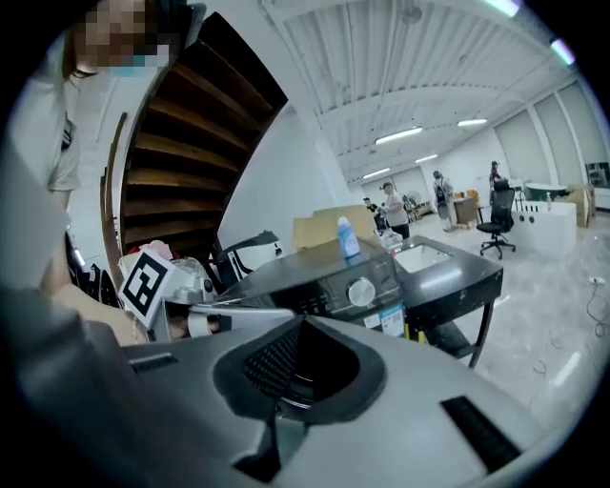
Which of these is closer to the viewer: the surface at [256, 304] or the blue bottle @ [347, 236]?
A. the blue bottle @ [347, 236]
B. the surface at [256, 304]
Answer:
B
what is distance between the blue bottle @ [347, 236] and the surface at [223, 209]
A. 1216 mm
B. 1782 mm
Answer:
B
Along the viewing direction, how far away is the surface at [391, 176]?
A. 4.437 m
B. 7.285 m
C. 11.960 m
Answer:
A
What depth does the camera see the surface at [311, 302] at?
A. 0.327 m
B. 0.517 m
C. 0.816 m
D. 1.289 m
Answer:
A
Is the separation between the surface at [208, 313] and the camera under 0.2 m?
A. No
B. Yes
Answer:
B
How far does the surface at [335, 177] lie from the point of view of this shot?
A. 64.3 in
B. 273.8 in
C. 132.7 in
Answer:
A
